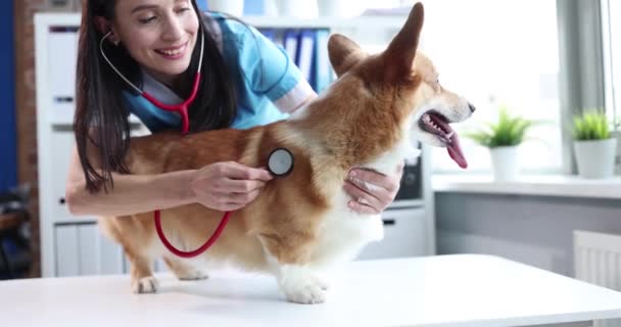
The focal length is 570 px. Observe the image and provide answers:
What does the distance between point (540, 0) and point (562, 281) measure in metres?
1.70

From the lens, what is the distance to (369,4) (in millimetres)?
2896

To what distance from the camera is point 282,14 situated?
8.93 ft

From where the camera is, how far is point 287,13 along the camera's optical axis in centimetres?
271

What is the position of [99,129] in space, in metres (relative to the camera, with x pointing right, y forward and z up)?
(-0.40, 1.09, 0.06)

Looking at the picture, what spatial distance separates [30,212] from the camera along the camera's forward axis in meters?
3.00

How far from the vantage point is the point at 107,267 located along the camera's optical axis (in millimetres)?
2420

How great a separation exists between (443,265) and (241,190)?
60cm

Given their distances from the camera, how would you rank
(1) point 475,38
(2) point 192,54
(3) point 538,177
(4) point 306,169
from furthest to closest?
1. (1) point 475,38
2. (3) point 538,177
3. (2) point 192,54
4. (4) point 306,169

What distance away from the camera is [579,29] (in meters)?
2.24

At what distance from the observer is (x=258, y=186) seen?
0.95 m

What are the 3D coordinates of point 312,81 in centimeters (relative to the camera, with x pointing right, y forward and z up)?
(1, 249, 36)

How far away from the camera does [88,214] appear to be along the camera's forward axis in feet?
3.76

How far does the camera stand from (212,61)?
1.23 metres

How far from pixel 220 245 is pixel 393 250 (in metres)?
1.65

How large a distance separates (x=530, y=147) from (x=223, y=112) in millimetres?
1735

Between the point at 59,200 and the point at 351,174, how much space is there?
1.82m

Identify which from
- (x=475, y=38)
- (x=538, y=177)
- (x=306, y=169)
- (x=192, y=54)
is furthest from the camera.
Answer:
(x=475, y=38)

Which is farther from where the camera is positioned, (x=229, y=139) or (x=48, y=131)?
(x=48, y=131)

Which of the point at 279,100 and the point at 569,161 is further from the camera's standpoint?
the point at 569,161

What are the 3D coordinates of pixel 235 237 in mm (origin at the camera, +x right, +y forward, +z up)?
(-131, 1002, -129)

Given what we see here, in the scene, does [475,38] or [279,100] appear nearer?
[279,100]

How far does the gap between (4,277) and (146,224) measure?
2223mm
